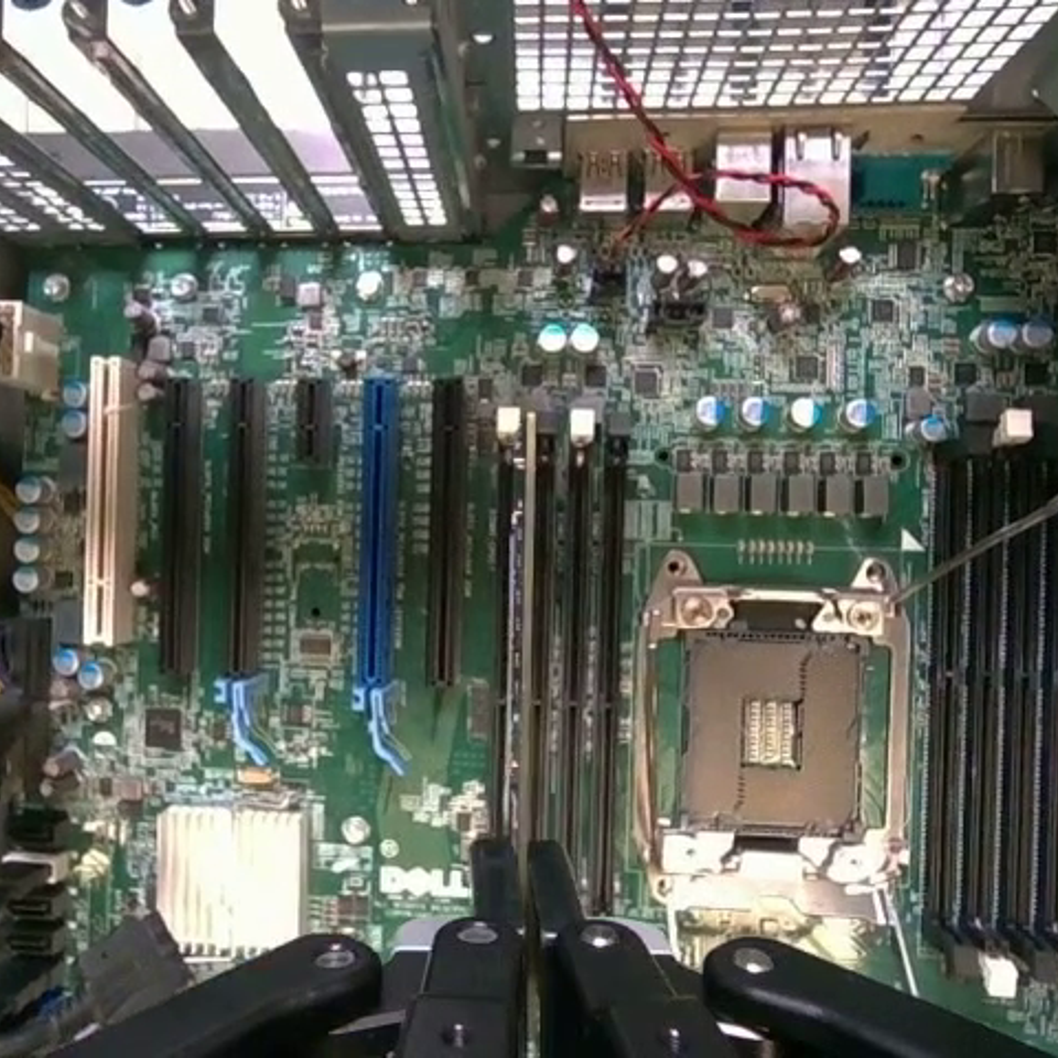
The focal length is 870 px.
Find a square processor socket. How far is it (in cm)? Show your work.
Pixel: (772, 728)
Edges: (769, 834), (774, 636)
Size in pixels = √((774 - 769)² + (834 - 636)²) = 198 px
True size ≈ 5.8 cm
Depth = focal length × true size / size in pixels = 870 × 5.8 / 198 = 25.5 cm
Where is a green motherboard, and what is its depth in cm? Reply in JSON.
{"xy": [298, 640], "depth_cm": 26.7}
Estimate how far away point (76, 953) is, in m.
0.27
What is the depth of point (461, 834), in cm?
26.1
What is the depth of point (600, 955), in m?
0.10
